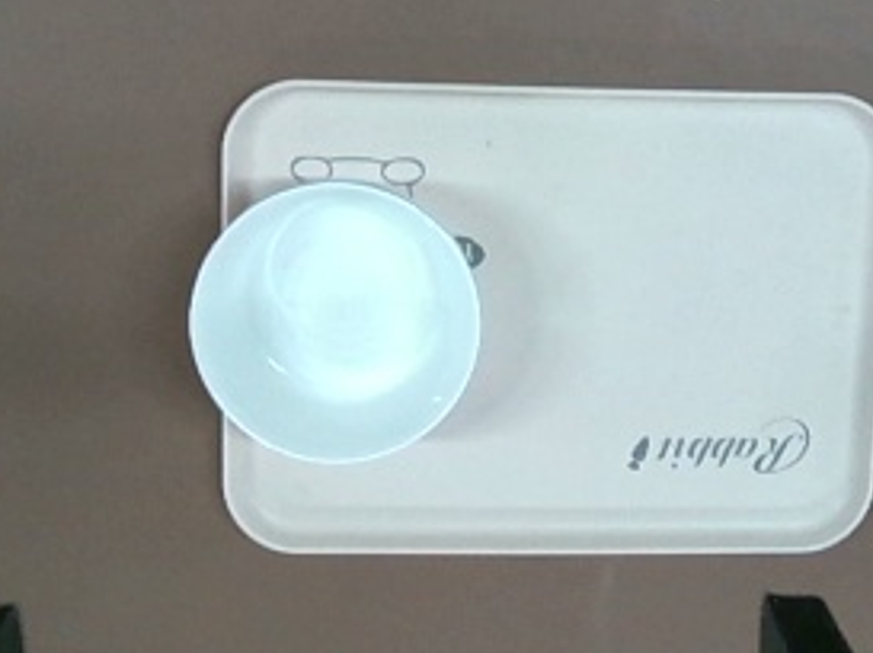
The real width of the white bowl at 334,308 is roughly 0.119 m.
